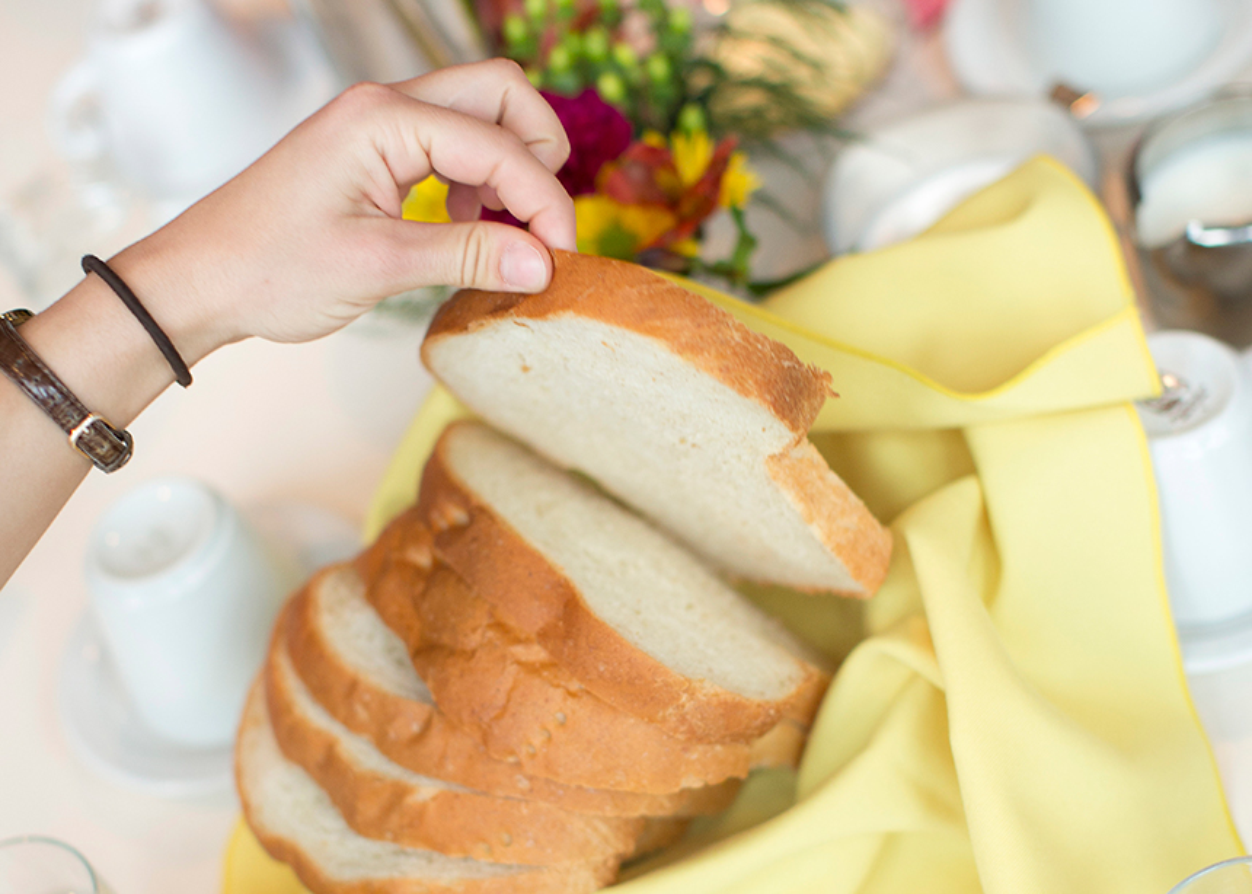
The white ceramic cup at [182, 606] and the white saucer at [115, 711] are 8.2cm apart.
Taking depth into account, the thin black bracelet at [140, 316] and the bread slice at [667, 418] are 16.8cm apart.
Looking through the camera, the thin black bracelet at [140, 316] is about 43.0cm away.
The spot at pixel [45, 650] and the spot at pixel [606, 749] are 30.5cm apart.
The spot at pixel [855, 60] and the spot at pixel [575, 58] sit about 14.8cm from each other.
